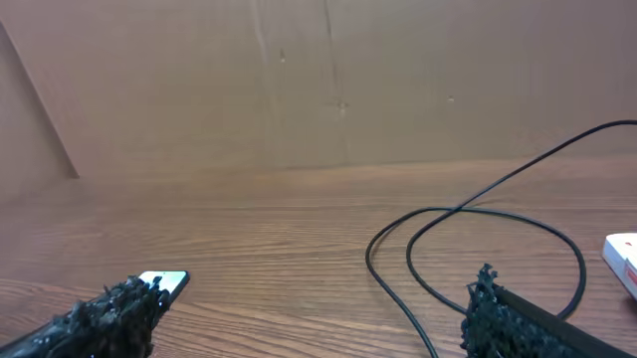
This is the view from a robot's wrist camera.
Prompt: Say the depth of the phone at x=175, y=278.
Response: 40.9 cm

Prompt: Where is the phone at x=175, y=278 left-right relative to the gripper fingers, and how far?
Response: left by 18.0 cm

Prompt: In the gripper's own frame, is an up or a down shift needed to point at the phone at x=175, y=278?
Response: down

